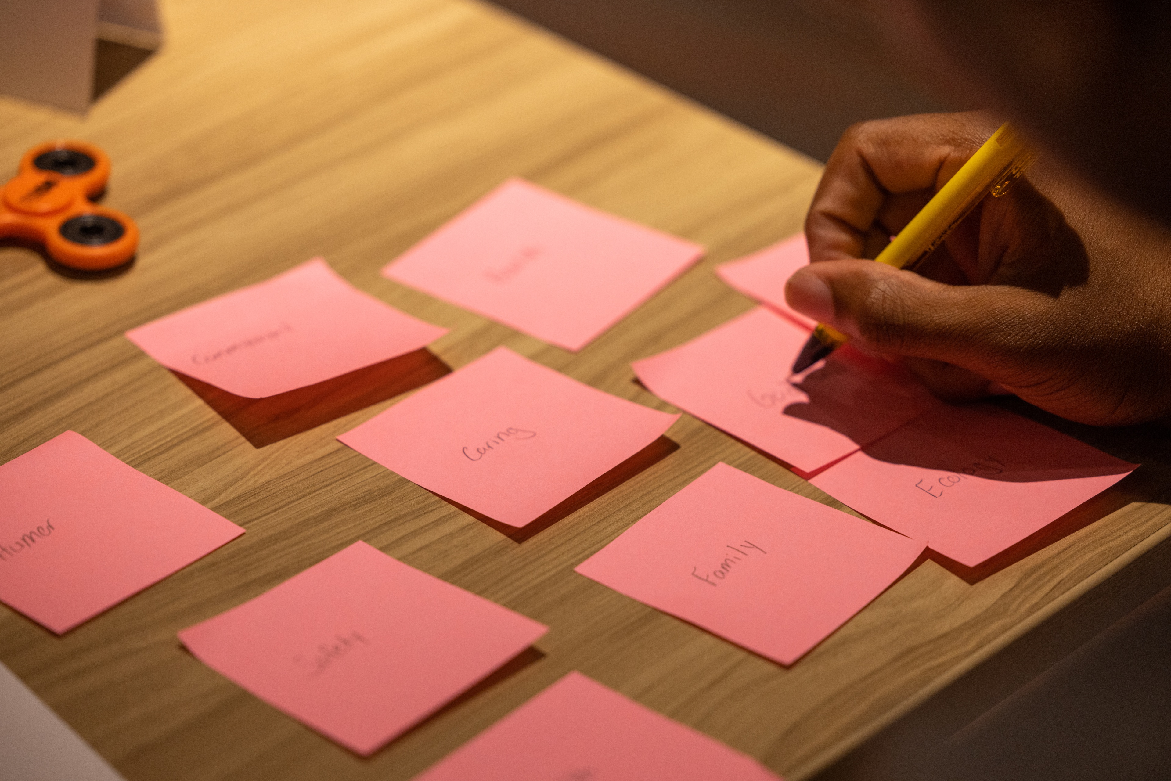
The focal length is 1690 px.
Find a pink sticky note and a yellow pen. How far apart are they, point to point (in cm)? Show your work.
Pink sticky note: at (362, 644), depth ~ 48.3 cm
Yellow pen: at (938, 220), depth ~ 56.8 cm
Gap across the image ~ 22.5 cm
Depth gap = 56.8 - 48.3 = 8.5 cm
Straight-line distance = sqrt(gap across the image**2 + depth gap**2) = sqrt(22.5**2 + 8.5**2) = 24.1 cm
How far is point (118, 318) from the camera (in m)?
0.60
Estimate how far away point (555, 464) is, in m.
0.55
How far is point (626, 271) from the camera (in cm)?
64.2
